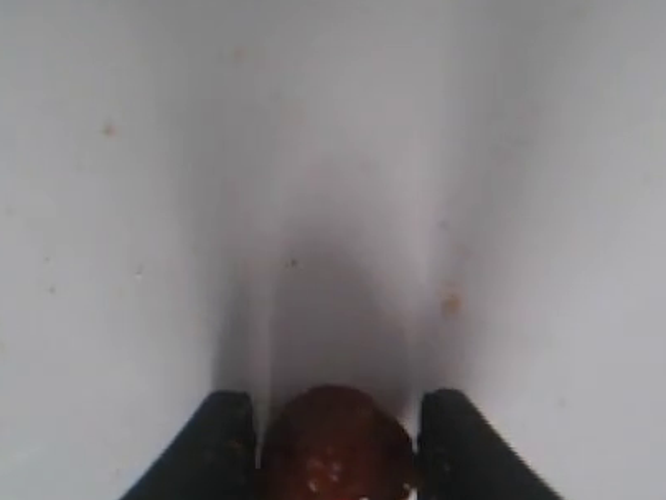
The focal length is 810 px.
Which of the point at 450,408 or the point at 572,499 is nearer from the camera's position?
the point at 450,408

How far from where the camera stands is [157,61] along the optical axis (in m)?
0.12

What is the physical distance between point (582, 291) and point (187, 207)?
0.06 meters

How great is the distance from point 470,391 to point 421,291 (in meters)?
0.02

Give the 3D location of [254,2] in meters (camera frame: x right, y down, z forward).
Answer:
(-0.011, -0.036, 0.117)

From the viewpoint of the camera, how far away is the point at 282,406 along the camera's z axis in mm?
126

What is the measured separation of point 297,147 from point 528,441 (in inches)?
2.33

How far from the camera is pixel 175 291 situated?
0.12 m

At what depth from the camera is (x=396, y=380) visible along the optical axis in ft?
0.42

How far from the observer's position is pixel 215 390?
0.12 m

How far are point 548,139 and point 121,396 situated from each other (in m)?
0.08

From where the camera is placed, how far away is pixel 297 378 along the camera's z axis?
12.6 centimetres

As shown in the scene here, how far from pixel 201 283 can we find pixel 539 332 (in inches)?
2.09

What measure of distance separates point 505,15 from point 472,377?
0.182 feet

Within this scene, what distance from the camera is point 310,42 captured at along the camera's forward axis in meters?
0.12

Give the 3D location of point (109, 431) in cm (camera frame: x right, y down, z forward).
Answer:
(-3.4, 2.8, 12.5)

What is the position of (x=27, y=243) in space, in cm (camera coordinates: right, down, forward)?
(-4.5, -0.1, 12.0)

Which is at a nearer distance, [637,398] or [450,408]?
[450,408]

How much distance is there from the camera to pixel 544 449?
131mm

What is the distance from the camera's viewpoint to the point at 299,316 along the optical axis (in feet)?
0.41
